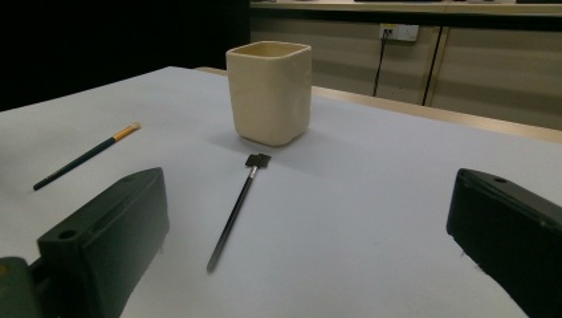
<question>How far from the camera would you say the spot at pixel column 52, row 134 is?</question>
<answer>approx. 41.3 cm</answer>
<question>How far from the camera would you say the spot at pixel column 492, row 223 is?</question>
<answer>approx. 7.0 cm</answer>
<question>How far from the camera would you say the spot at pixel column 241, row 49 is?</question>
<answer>approx. 35.1 cm</answer>
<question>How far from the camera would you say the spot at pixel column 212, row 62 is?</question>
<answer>approx. 126.1 cm</answer>
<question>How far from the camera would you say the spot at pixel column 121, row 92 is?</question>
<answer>approx. 56.6 cm</answer>
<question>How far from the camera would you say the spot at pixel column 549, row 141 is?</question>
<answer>approx. 38.2 cm</answer>
